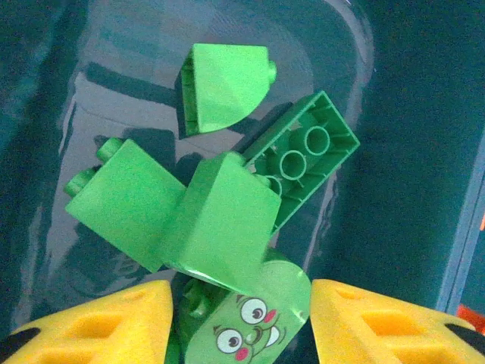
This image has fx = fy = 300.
Query: Point the gripper at the tall green lego near (x=125, y=201): going by the camera picture, up or down?
Result: up
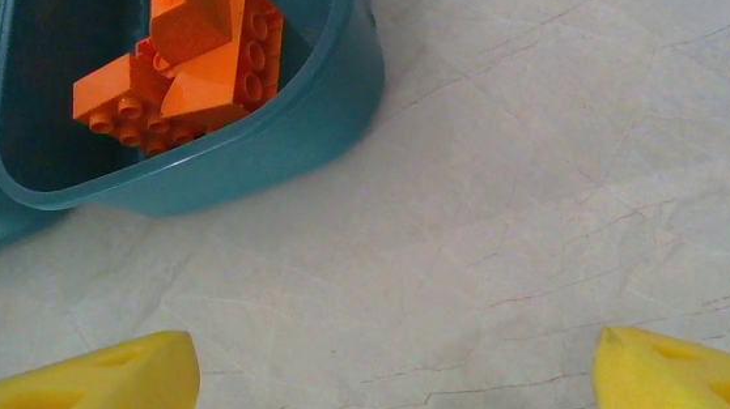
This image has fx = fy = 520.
Query: Point the gripper at the orange four-stud lego near (x=206, y=65): going by the camera picture, up or down?
Result: up
